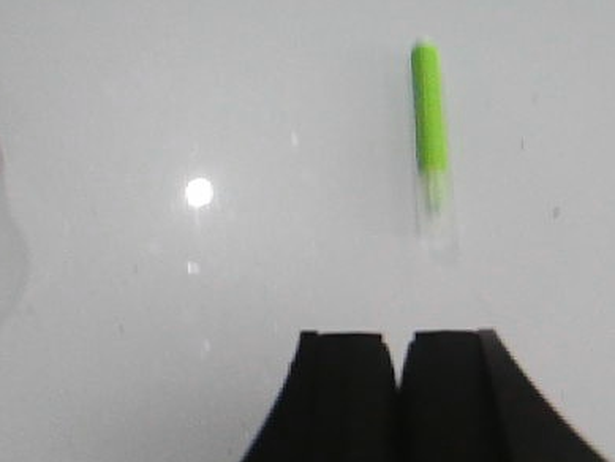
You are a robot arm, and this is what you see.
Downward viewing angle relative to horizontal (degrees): 60
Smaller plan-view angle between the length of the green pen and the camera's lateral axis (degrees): 88
